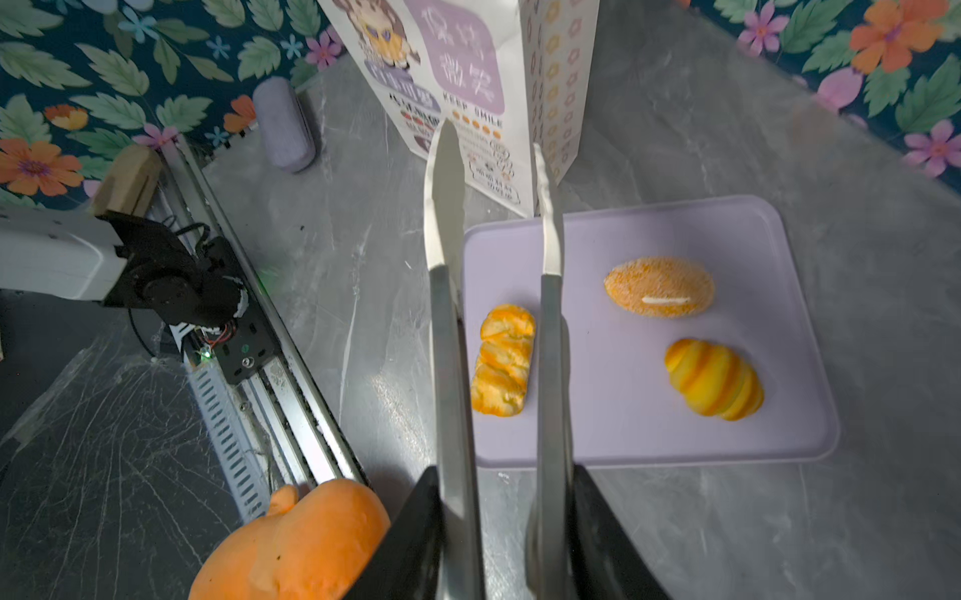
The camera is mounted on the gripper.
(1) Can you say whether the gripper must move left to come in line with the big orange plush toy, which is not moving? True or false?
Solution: true
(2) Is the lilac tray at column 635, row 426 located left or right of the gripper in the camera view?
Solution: right
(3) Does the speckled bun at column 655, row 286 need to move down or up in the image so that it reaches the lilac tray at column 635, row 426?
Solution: down
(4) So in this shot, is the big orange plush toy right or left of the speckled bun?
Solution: left
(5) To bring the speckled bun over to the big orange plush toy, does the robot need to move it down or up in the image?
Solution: down
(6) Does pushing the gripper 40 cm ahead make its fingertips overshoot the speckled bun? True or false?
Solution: true
